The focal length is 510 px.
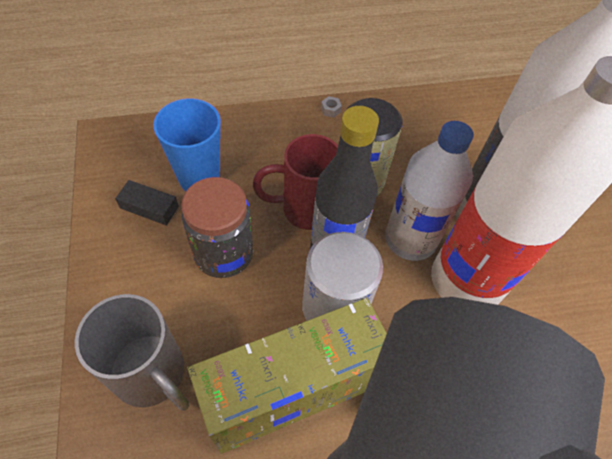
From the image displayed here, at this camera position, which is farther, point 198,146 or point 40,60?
point 40,60

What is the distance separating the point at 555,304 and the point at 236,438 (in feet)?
1.29

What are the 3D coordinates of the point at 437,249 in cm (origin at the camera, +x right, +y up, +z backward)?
(16.2, -2.4, -63.1)

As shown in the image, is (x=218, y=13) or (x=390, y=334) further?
(x=218, y=13)

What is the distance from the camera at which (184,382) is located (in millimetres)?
530

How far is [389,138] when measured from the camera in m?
0.56

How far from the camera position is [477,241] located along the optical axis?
489mm

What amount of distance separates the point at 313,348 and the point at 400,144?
370 mm

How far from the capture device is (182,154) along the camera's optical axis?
57.2cm

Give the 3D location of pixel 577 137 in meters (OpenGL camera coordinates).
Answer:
(0.194, 0.066, -0.371)

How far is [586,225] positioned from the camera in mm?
659

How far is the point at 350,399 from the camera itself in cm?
53.0

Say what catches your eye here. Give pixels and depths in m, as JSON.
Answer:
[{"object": "mug", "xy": [297, 186], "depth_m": 0.567}, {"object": "can", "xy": [340, 273], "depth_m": 0.483}, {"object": "bottle", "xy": [431, 193], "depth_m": 0.509}, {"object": "jar", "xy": [218, 226], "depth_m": 0.504}]

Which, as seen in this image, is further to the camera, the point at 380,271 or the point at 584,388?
the point at 380,271

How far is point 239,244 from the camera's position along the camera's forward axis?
0.54 m

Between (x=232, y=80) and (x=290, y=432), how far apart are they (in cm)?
152.1

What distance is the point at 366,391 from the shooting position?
23.7 cm

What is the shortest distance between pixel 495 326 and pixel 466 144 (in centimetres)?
29.4
